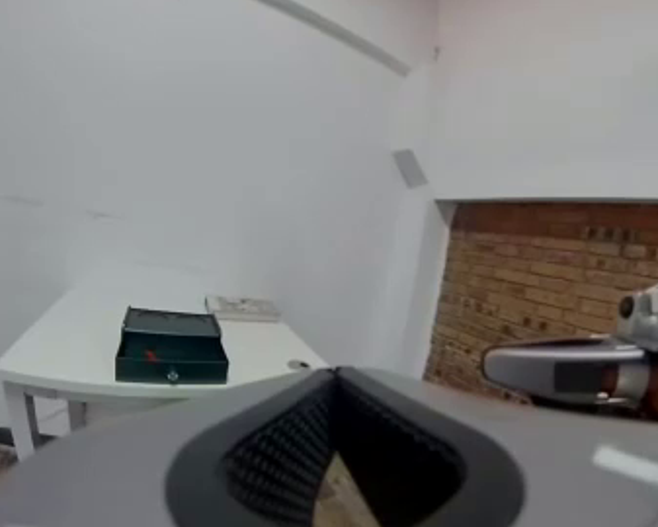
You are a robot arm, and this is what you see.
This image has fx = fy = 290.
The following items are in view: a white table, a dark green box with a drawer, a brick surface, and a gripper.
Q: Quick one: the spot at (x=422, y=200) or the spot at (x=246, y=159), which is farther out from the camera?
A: The spot at (x=422, y=200) is the farther one.
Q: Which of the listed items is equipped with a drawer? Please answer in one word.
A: Box
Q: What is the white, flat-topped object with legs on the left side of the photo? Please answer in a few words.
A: A white table
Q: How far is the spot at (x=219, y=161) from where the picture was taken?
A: Its depth is about 103.2 cm.
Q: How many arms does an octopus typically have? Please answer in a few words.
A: Eight arms
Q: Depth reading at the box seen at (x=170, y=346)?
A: About 65.0 cm from the camera.
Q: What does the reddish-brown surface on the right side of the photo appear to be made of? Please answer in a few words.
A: Bricks and mortar
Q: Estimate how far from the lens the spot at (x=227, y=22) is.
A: That's 92.0 cm.
